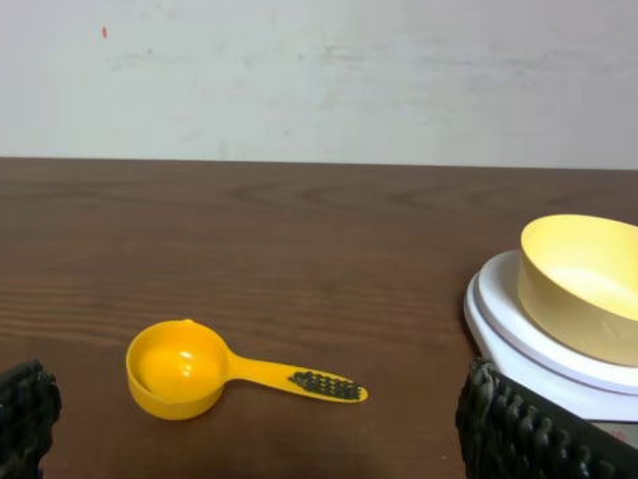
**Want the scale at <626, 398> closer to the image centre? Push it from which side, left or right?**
Right

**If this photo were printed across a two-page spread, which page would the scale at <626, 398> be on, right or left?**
Right

